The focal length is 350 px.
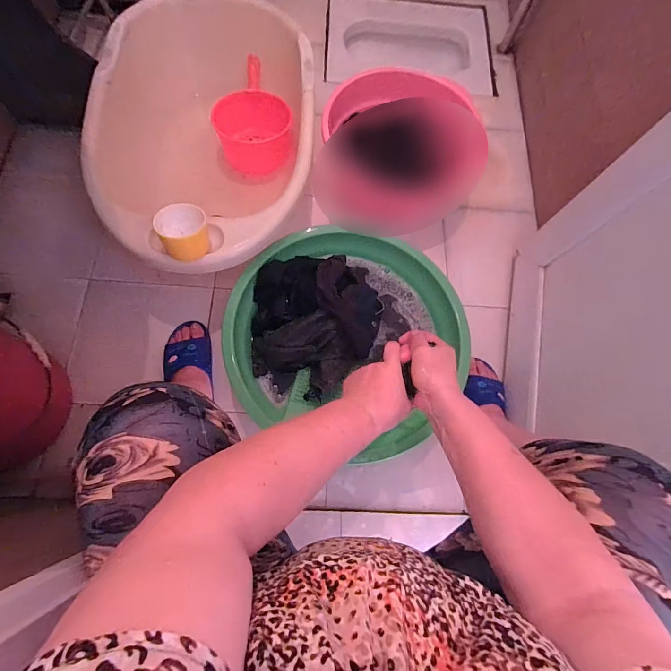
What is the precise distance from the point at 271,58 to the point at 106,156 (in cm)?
53.1

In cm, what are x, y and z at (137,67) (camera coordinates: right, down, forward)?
(-46.2, -61.9, 80.2)

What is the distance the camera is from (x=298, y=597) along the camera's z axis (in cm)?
24.8

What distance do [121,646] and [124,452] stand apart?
176 mm

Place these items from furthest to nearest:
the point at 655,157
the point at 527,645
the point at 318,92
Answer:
the point at 318,92
the point at 655,157
the point at 527,645

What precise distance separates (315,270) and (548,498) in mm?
507

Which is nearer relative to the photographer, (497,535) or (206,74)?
(497,535)

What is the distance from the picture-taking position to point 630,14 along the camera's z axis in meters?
0.830

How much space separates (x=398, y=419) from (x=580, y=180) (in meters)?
0.850

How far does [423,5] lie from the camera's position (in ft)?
4.380

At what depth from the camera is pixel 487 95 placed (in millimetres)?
1249

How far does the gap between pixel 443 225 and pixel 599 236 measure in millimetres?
405

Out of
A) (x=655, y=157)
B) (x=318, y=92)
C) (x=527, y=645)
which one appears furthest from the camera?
(x=318, y=92)

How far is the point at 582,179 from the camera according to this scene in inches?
35.94

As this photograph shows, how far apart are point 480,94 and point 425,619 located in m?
1.497

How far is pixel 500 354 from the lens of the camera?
0.916 m

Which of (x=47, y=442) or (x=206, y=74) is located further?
(x=206, y=74)

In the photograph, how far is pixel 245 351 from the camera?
2.327 ft

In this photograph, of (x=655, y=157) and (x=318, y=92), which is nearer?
(x=655, y=157)

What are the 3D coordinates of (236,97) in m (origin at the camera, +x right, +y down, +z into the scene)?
(-0.244, -0.581, 0.859)

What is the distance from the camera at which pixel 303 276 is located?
0.705 metres

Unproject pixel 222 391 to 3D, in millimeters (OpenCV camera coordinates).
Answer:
(-265, 132, 805)

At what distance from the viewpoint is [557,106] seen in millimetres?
1052
